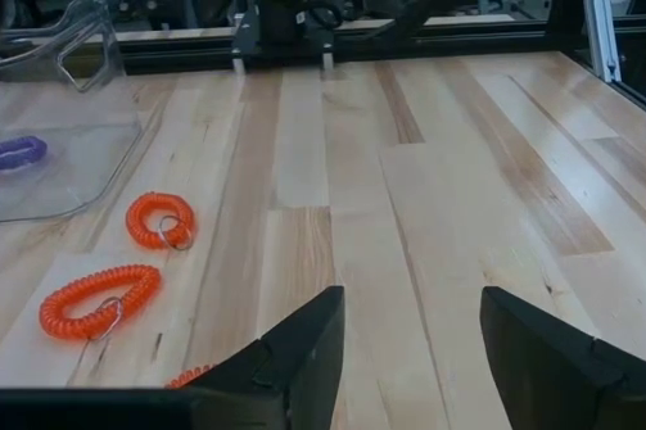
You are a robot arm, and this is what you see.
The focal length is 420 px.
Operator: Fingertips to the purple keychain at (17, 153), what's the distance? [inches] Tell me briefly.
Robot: 15.7in.
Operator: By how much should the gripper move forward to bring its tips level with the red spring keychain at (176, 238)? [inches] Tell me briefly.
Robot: 6.1in along the approach axis.
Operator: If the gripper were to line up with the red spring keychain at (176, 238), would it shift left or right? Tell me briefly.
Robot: left
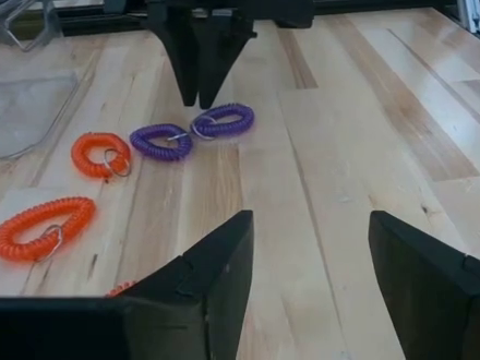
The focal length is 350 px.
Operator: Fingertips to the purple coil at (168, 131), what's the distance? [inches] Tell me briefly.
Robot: 9.3in.
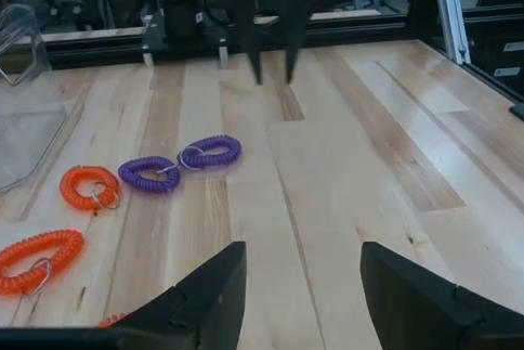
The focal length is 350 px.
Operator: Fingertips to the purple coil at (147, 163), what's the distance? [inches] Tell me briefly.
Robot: 9.5in.
